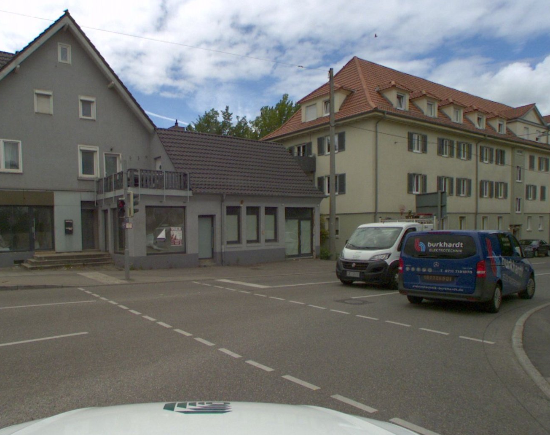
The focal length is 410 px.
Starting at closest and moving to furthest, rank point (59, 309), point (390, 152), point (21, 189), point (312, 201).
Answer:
point (59, 309) < point (21, 189) < point (312, 201) < point (390, 152)

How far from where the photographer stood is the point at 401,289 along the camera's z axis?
1030 centimetres

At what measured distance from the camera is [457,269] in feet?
31.9

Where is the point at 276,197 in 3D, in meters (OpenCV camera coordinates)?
(-0.10, -1.03, 22.28)

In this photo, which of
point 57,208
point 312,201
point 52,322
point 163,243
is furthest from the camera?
point 312,201

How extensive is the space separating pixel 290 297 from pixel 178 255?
8451mm

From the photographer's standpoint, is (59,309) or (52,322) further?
(59,309)

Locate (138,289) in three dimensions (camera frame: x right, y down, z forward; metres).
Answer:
(-4.13, 2.14, 11.71)

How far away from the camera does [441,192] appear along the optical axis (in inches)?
1124

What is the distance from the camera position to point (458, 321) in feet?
29.4

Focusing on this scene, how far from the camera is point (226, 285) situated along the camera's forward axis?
1353cm

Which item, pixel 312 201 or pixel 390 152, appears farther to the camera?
pixel 390 152

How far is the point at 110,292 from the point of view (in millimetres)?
10962

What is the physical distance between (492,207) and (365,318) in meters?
34.9

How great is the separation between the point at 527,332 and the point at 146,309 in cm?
702

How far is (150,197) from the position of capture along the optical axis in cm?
1727

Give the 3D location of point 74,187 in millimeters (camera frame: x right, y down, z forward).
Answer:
(-9996, -1504, 18922)

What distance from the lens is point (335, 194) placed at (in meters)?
30.3

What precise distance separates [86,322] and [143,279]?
23.8 feet

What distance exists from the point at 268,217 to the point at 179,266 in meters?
6.09

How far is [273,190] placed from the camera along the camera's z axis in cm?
2238

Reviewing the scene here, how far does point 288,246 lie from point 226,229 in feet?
15.0

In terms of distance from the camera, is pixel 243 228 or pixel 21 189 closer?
pixel 21 189
